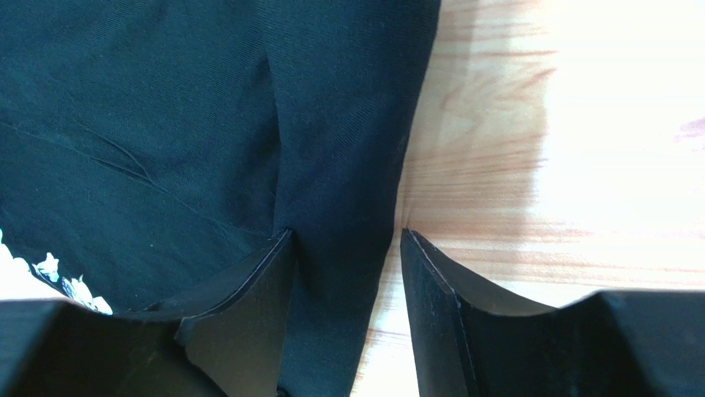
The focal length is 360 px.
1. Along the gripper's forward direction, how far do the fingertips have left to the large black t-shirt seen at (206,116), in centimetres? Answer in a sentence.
Ignoring sideways offset, the large black t-shirt is ahead of the fingertips along the gripper's pointing direction by 4.7 cm.
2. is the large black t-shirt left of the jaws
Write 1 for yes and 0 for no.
1
